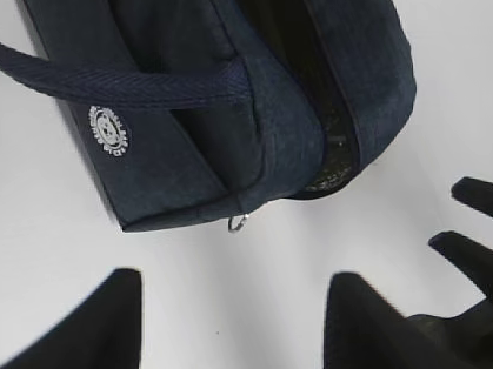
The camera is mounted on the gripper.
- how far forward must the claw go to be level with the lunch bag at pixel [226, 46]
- 146 mm more.
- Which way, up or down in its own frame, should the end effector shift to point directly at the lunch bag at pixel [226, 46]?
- Move the gripper up.
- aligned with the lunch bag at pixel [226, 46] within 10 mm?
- no
